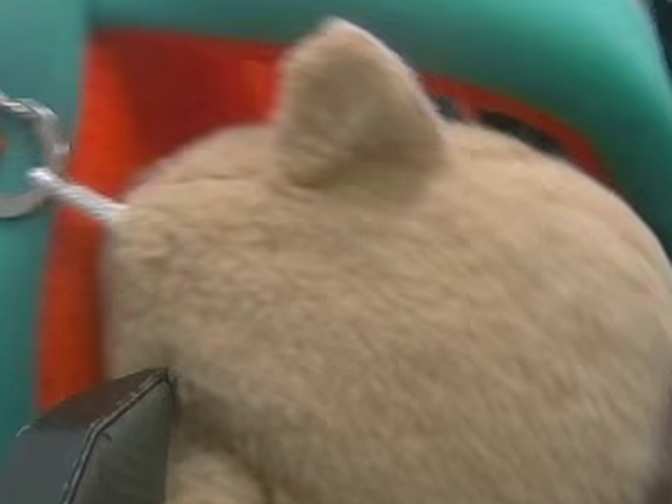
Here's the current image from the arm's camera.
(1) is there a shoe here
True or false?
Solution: False.
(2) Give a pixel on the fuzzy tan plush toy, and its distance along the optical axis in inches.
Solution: (397, 417), 3.5 in
